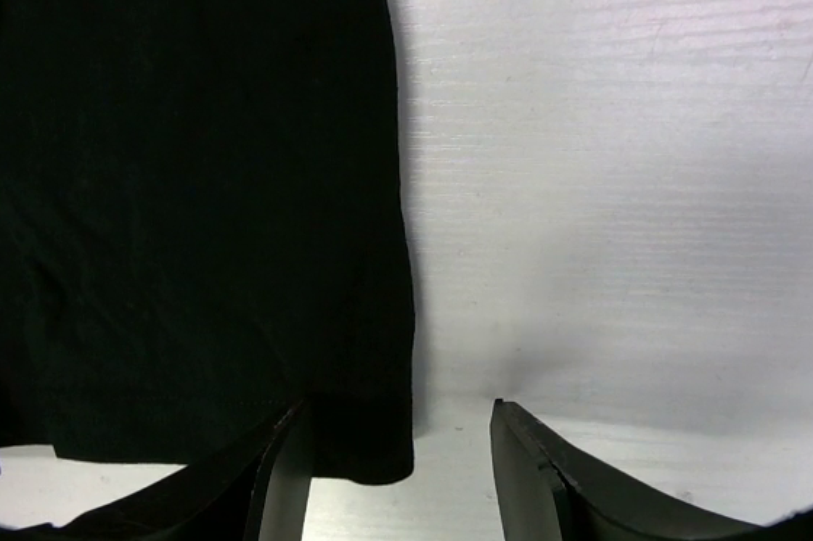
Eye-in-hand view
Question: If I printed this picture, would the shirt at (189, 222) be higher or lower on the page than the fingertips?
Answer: Higher

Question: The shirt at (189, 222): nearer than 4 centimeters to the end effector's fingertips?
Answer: No

